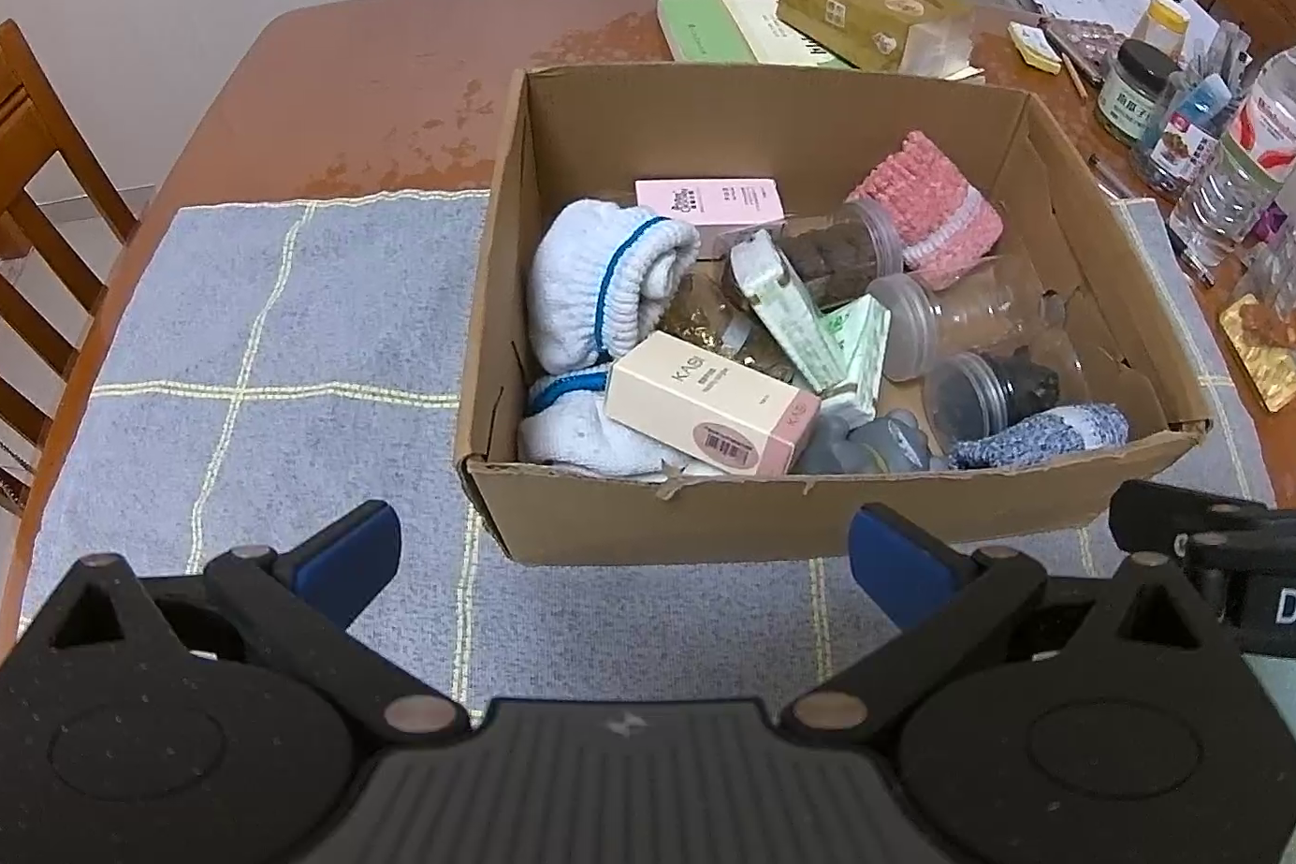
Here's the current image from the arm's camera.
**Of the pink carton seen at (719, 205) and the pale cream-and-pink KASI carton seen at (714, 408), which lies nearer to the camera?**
The pale cream-and-pink KASI carton

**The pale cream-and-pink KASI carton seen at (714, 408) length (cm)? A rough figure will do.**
Approximately 8cm

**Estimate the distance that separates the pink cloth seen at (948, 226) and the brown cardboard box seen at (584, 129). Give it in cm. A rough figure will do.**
Approximately 21cm

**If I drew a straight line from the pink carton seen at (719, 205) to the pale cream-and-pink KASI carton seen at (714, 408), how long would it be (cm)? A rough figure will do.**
Approximately 15cm

